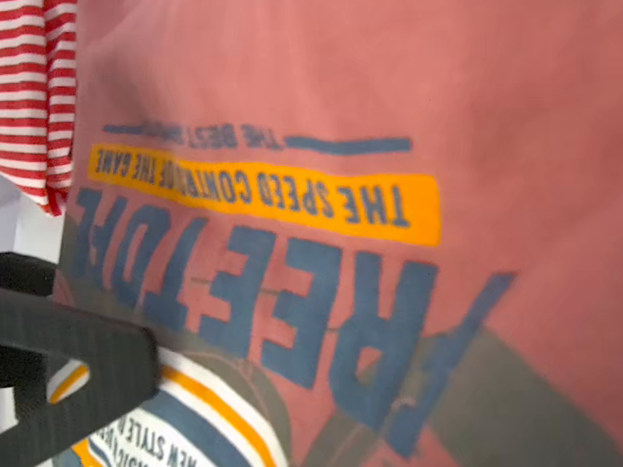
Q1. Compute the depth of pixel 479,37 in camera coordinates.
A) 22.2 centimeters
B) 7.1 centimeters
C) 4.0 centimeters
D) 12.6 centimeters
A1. B

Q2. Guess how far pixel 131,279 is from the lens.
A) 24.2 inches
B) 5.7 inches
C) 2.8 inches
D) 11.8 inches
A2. B

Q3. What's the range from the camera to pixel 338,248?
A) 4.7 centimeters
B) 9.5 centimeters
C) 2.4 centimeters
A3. B

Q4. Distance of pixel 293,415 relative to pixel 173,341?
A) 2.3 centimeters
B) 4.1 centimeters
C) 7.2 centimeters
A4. B

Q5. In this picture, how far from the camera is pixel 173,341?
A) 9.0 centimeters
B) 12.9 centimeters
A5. B

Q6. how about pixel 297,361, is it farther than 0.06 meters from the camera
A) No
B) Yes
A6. B

